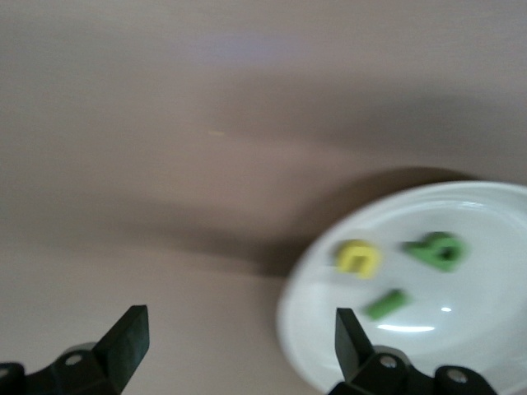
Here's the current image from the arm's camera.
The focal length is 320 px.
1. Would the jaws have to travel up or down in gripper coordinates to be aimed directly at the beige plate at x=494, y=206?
up
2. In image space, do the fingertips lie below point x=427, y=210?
yes
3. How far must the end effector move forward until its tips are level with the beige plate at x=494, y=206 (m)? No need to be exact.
roughly 0.02 m
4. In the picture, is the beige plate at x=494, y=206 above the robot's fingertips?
yes
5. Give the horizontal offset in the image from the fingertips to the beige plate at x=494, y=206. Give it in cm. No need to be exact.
right by 14 cm
